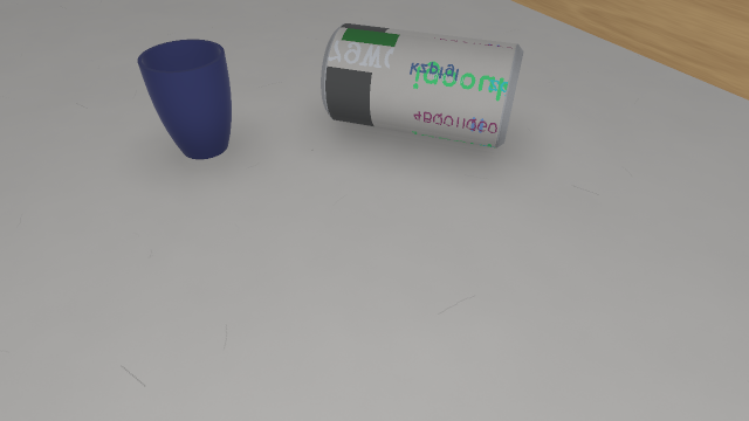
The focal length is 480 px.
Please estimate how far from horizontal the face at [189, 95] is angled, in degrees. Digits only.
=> 88
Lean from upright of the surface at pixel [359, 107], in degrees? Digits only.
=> 10
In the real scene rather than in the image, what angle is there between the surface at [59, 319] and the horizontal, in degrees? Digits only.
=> 0
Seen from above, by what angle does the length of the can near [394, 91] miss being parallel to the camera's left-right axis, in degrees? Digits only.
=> 18
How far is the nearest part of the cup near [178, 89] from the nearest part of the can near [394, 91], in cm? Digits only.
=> 6
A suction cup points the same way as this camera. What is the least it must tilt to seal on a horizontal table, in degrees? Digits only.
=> 50
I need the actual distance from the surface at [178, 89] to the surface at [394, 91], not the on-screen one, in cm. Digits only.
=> 13
